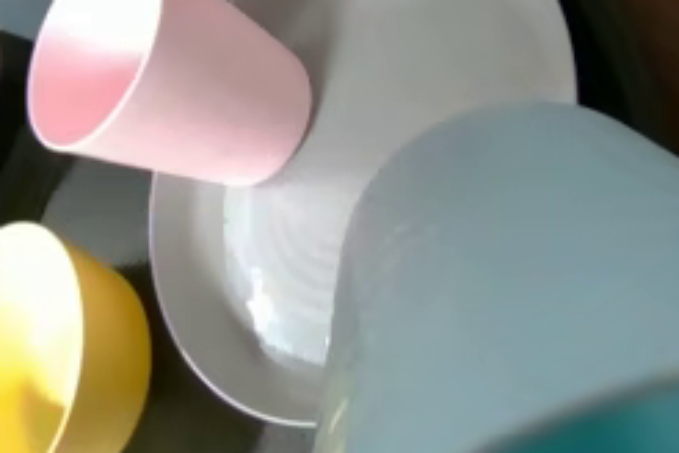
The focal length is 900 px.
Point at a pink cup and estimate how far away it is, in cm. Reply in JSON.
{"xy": [166, 87], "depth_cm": 28.8}
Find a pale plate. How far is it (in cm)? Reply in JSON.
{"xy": [407, 1], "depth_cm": 32.9}
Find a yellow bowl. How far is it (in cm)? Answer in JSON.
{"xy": [40, 349], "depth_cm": 42.5}
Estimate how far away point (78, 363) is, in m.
0.337
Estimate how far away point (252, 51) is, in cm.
31.8
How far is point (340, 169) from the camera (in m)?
0.333
